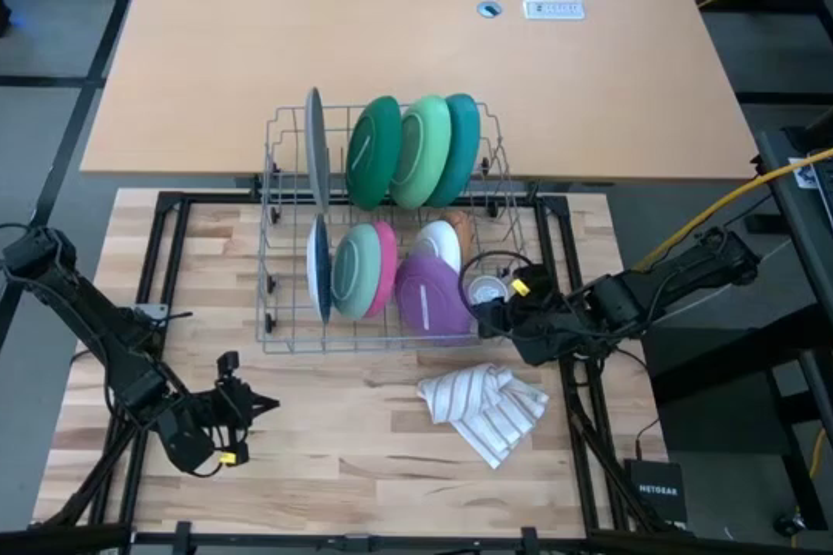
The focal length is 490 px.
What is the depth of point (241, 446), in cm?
76.8
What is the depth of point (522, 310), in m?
0.76
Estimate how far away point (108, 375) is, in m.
0.68
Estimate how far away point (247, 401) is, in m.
0.75
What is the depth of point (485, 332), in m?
0.74
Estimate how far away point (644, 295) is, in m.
0.64
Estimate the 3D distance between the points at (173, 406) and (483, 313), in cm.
47.2
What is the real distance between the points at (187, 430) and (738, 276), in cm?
81.3
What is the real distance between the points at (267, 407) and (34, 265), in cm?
41.4
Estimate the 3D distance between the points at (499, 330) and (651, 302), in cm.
20.5
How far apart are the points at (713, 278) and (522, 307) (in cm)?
29.7
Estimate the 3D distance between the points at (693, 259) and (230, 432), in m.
0.73
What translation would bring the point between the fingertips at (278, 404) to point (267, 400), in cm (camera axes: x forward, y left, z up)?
-1.9, 1.5, 1.3
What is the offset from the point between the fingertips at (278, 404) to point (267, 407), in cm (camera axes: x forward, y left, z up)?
-2.4, 1.5, 0.1
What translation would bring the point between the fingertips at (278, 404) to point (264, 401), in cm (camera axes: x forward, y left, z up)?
-2.4, 2.0, 1.2
